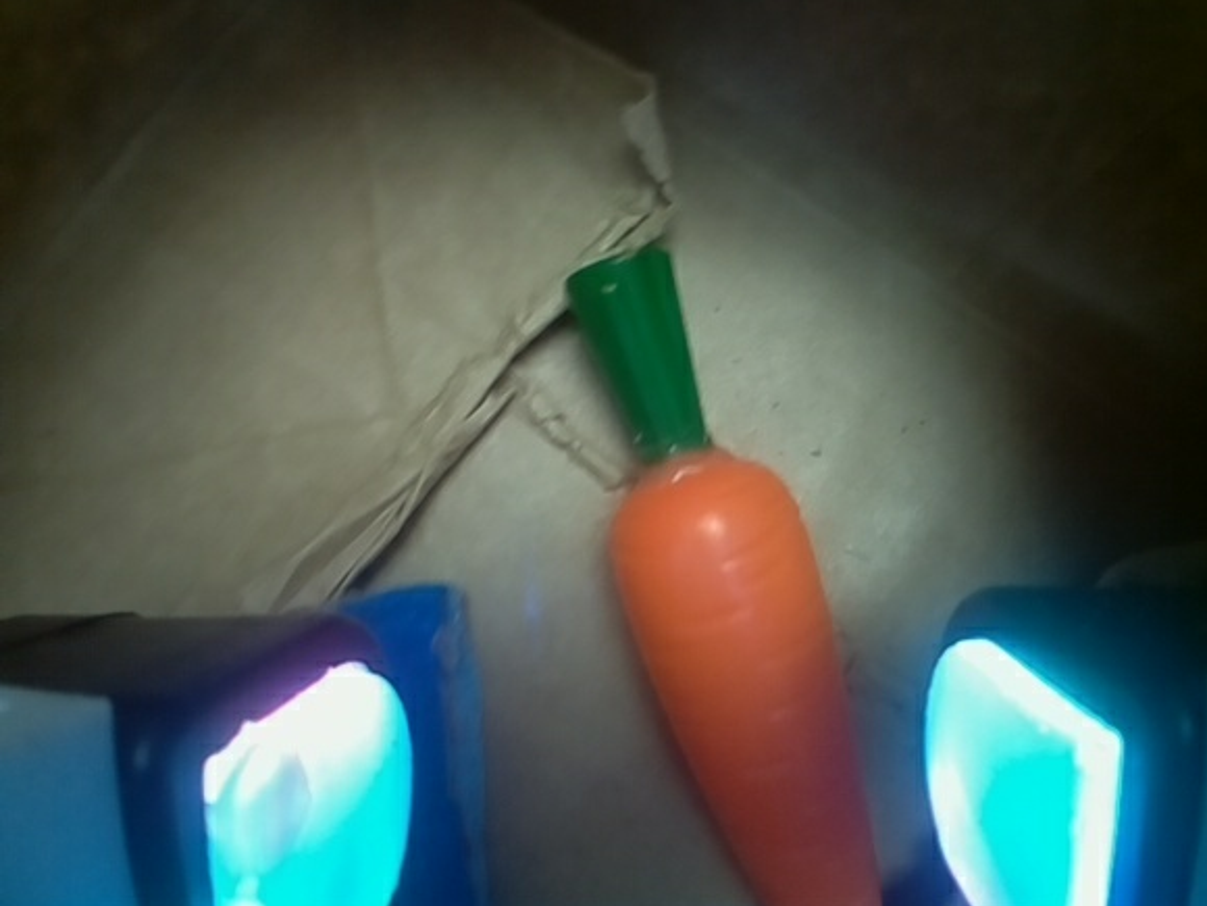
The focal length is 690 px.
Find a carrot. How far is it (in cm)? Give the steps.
Position in the image: (714, 565)
Opposite edges: (626, 612), (814, 564)
Span in pixels = √((814 - 626)² + (612 - 564)²) = 194 px
Real span ≈ 2.8 cm
Distance = focal length × real span / span in pixels = 690 × 2.8 / 194 = 10.0 cm
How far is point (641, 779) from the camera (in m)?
0.11
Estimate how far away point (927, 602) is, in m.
0.12
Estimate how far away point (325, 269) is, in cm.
12.2
